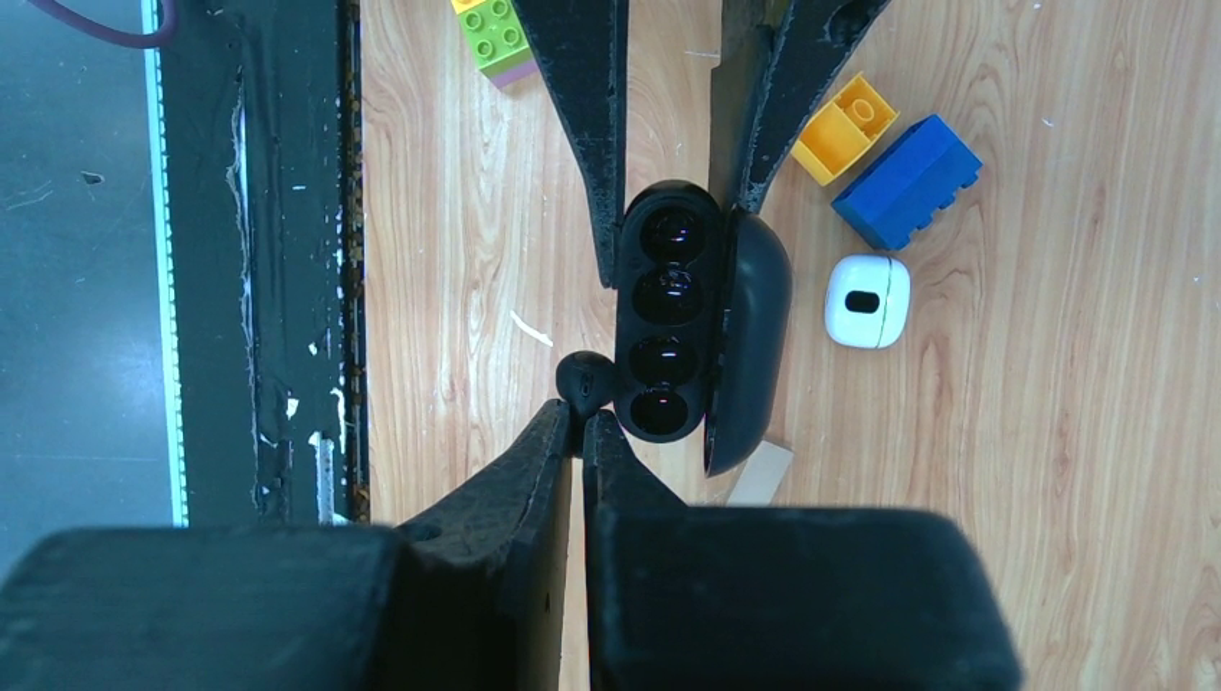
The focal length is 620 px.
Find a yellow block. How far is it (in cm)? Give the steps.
Position in the image: (845, 128)
Edge pixels: (805, 167), (879, 96)
Span in the image = sqrt((879 - 805)**2 + (167 - 96)**2) = 103 px
Actual span ~ 5.6 cm
Depth = focal length * actual span / span in the image = 620 * 5.6 / 103 = 33.7 cm
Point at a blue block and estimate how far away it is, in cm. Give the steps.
Position in the image: (909, 186)
Edge pixels: (880, 155), (934, 212)
Span in the image = sqrt((934 - 880)**2 + (212 - 155)**2) = 79 px
Actual span ~ 4.3 cm
Depth = focal length * actual span / span in the image = 620 * 4.3 / 79 = 33.7 cm
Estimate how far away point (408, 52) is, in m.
0.379
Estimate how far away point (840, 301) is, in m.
0.354
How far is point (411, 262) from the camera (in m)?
0.397
